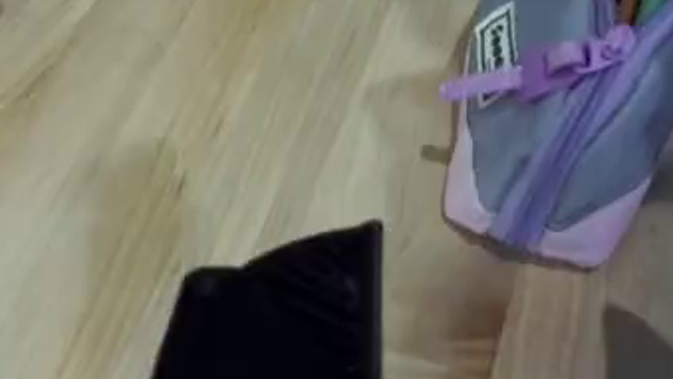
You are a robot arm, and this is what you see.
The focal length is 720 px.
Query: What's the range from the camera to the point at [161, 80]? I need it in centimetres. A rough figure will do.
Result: The point at [161, 80] sits about 34 centimetres away.
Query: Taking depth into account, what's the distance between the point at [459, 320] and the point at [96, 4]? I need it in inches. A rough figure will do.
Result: Estimated: 9 inches.
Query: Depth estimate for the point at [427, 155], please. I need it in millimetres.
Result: It's about 316 millimetres away.
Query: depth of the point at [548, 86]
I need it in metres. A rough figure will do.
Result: Approximately 0.24 metres.
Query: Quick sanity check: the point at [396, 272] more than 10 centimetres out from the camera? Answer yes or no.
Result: Yes
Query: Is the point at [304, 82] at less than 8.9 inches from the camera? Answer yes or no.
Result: No
